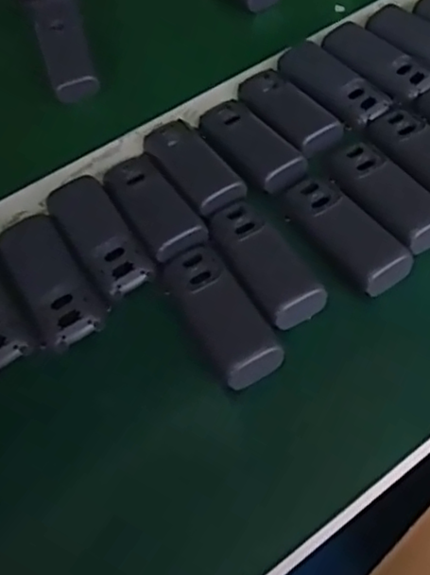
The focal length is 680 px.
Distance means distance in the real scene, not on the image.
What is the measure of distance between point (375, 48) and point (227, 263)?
0.24m

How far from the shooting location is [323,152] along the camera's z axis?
0.49 m

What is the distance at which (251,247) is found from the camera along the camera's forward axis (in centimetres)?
45.1

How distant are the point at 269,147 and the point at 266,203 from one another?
5.1 cm

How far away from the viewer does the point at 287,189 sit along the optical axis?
48.4cm

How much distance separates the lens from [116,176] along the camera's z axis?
522 mm

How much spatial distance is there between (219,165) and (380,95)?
0.14m

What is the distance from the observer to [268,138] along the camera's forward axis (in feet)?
1.66

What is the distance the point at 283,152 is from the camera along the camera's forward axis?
49.5 centimetres

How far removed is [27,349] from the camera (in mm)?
457

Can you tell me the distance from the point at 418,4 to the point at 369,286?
11.64 inches

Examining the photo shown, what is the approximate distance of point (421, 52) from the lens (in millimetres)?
529

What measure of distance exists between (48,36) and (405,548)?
19.71 inches

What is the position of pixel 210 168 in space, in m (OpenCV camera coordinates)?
(-0.003, -0.088, 0.495)

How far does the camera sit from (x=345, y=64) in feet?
1.77

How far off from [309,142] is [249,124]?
0.06m

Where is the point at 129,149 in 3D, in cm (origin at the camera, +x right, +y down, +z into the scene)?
(-6.9, -11.3, 55.2)

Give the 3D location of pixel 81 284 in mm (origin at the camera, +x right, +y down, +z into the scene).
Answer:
(-87, -4, 462)
